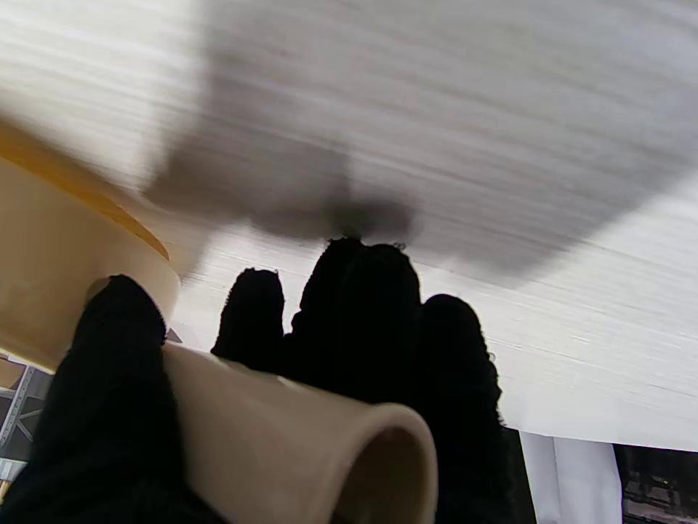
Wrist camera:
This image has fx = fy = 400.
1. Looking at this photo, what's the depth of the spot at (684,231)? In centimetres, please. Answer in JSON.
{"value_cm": 9.3}
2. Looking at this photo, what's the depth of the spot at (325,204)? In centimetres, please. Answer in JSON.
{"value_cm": 10.9}
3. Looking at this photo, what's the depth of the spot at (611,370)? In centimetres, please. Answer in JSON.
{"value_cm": 20.8}
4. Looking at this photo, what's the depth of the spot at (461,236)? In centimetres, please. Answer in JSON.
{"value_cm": 11.3}
